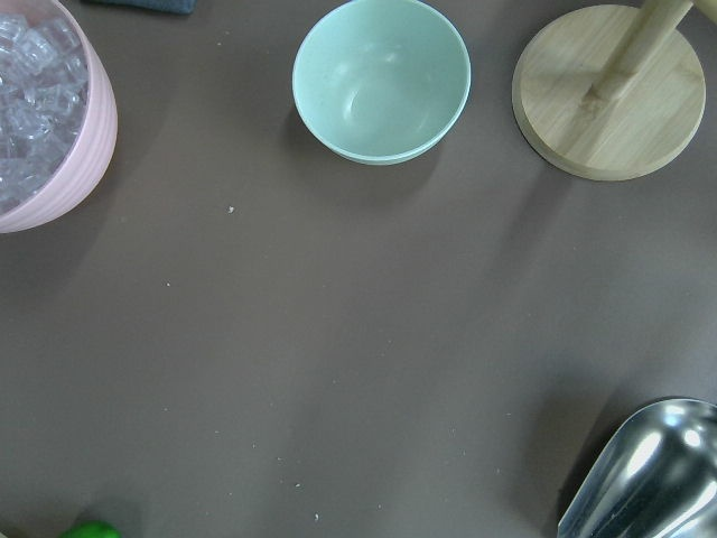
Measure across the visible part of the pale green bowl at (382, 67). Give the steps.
Actual size: about 13.3 cm
Edges: (292, 82), (469, 82)
Apparent size = 469 - 292 = 177 px
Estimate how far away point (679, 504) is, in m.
0.357
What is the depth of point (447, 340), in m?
0.409
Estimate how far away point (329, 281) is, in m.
0.425
